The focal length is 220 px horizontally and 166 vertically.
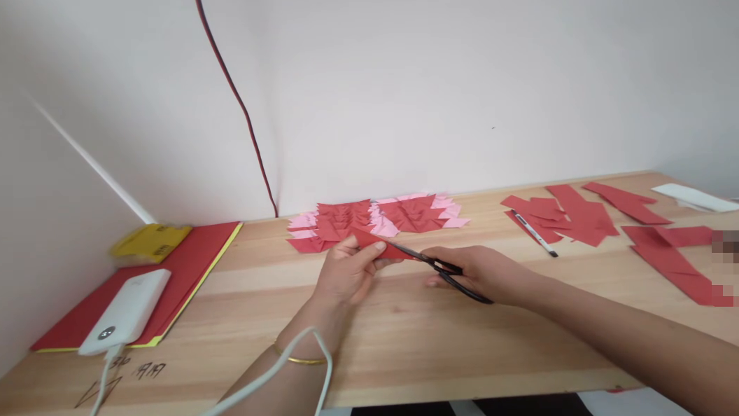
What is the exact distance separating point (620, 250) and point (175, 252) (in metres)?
0.847

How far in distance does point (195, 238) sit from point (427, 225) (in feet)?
1.793

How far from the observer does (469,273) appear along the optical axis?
0.271 meters

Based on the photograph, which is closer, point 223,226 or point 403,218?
point 403,218

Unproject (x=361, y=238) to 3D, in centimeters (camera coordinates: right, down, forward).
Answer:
(-1.0, 5.3, 30.8)

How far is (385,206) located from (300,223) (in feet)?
0.651

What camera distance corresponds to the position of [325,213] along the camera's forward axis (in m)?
0.505

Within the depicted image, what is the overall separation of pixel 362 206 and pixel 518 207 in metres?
0.323

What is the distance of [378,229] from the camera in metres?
0.454

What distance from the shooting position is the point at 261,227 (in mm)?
539

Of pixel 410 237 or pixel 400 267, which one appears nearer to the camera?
pixel 400 267

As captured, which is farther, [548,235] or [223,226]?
[223,226]

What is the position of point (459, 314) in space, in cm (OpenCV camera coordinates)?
(12.4, 19.0, 32.3)

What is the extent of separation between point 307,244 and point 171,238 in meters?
0.355

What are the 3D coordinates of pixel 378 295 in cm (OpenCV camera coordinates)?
(1.4, 17.5, 35.7)

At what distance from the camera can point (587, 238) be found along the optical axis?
1.227 feet

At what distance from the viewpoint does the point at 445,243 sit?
0.408 meters

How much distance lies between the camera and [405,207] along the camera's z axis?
477mm

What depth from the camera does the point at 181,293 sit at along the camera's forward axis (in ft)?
1.405

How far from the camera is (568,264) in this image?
0.347 metres

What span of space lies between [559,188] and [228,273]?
2.372 ft
